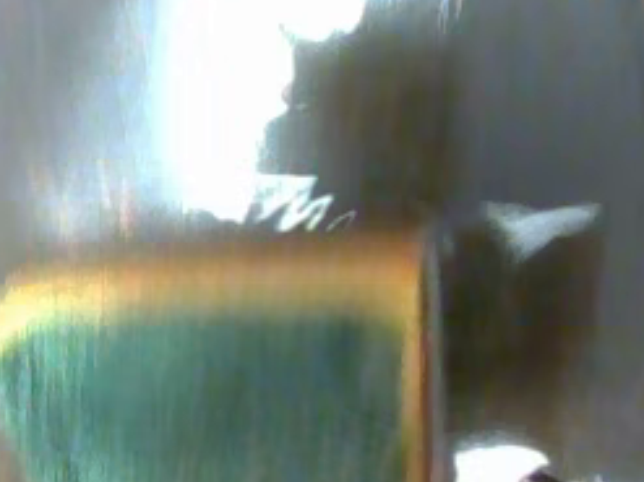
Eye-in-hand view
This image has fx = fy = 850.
[request] The spot at column 559, row 256 closer than 6 centimetres to the lens?
[reply] No
[request] Please verify whether the lens is less than 20 centimetres from the spot at column 92, row 214.
[reply] Yes
[request] Is it more than 20 centimetres from the camera to the spot at column 567, row 181?
[reply] No
[request] Give an estimate of the distance between the spot at column 567, row 181 and the spot at column 92, row 214. Use cm.
[reply] Approximately 6.5 centimetres
[request] What depth does the camera see the spot at column 611, row 392 at? Use cm.
[reply] Approximately 12.0 centimetres
[request] If I'm looking through this camera, how far away is the spot at column 421, row 188? Use cm.
[reply] Approximately 11.6 centimetres
[request] Q: distance between the spot at column 397, row 82 and the spot at column 131, row 254? Use cm.
[reply] Approximately 4.4 centimetres
